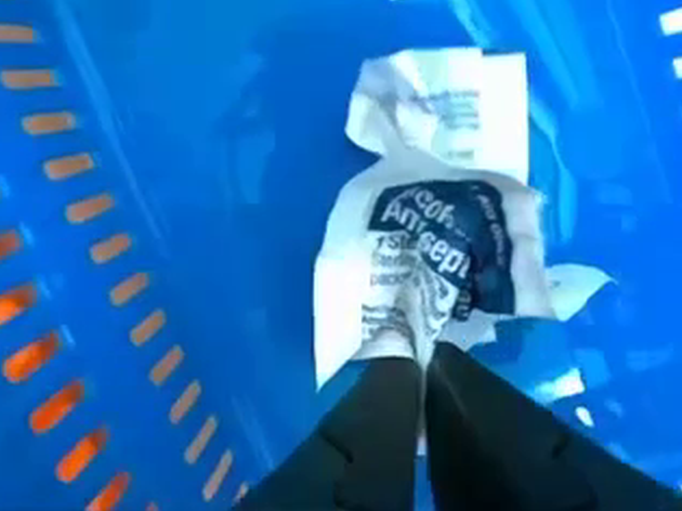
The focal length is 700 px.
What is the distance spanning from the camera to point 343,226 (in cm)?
11.4

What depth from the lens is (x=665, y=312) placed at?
0.389 feet

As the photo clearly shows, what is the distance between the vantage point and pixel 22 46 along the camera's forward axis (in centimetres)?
10.3

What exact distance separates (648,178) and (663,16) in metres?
0.025

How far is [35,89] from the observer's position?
10.3cm

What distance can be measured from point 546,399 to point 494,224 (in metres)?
0.034

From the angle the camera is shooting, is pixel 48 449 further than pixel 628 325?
No

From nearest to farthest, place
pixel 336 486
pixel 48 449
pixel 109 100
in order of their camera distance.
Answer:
pixel 336 486 < pixel 48 449 < pixel 109 100

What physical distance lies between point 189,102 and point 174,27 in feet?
0.039

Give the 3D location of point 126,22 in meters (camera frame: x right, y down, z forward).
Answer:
(-0.034, -0.037, 0.111)

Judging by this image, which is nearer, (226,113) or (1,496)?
(1,496)

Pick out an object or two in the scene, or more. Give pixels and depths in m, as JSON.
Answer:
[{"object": "crumpled antiseptic packet", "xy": [436, 230], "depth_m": 0.113}]

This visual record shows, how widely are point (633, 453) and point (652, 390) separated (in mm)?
12

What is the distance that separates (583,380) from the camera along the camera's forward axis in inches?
4.78

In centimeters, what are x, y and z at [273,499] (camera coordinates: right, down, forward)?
(-0.6, 2.1, 6.0)

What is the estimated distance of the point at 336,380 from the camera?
122mm

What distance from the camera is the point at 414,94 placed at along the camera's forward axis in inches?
4.33

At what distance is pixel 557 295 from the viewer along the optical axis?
0.116 metres
